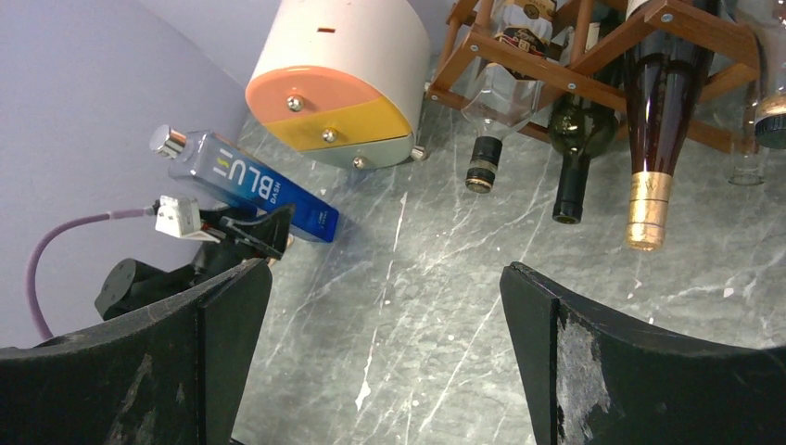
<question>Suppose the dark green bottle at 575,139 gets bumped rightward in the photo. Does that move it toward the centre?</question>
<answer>No</answer>
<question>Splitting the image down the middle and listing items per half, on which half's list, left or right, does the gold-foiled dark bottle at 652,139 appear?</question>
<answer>Right</answer>
